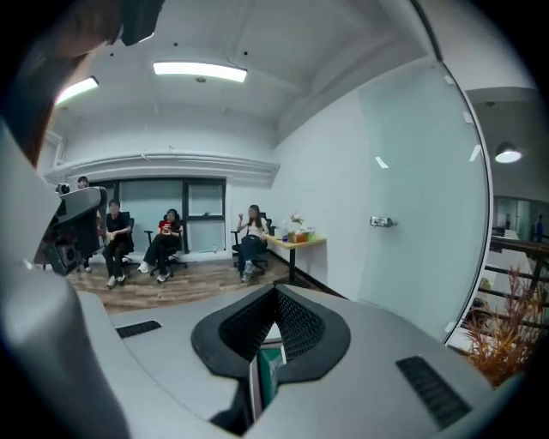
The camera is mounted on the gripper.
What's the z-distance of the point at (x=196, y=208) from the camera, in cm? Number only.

264

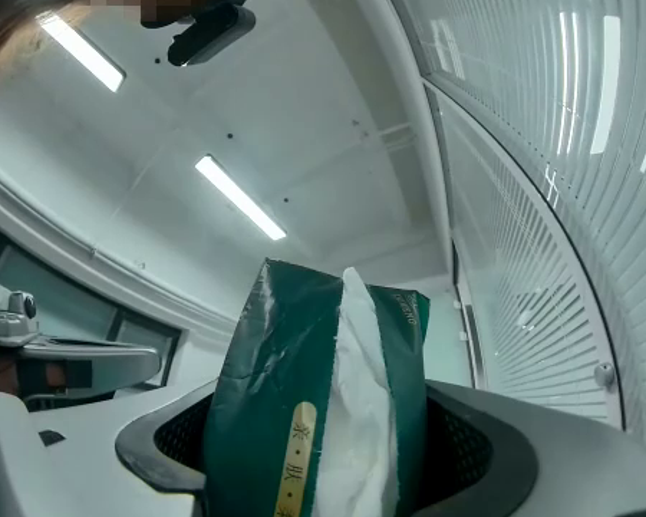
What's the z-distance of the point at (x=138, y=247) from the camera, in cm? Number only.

221

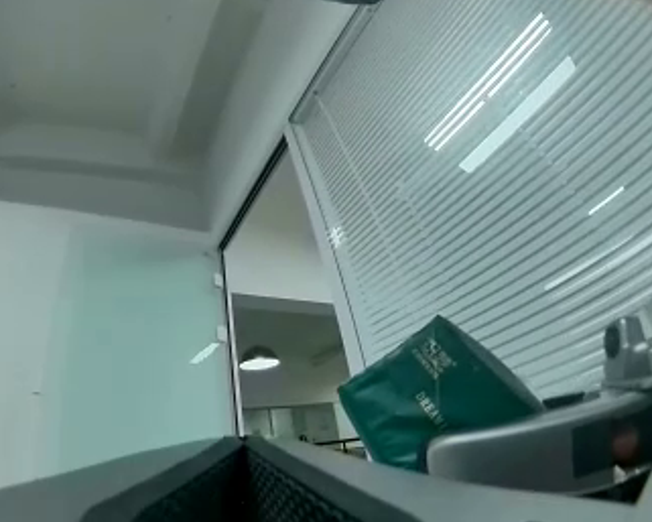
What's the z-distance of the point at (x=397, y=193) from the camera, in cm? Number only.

82

